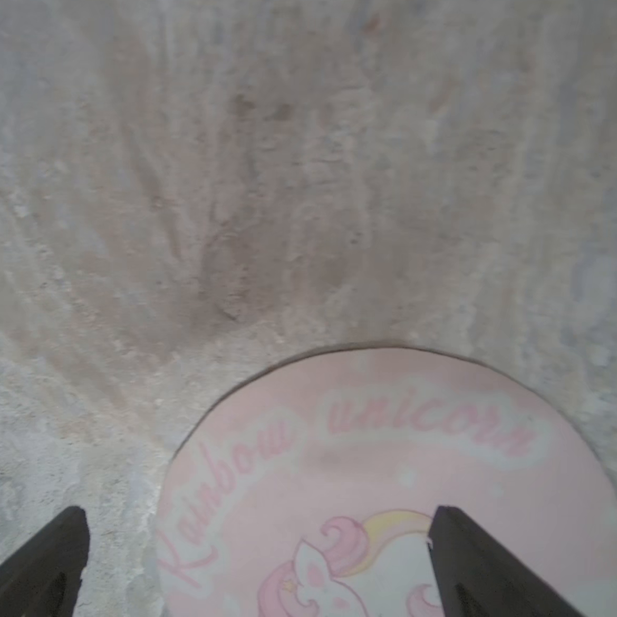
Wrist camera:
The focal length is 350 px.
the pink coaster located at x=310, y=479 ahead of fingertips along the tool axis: 0.036 m
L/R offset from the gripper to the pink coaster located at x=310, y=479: Right by 0.019 m
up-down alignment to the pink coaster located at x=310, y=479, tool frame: Down by 0.028 m
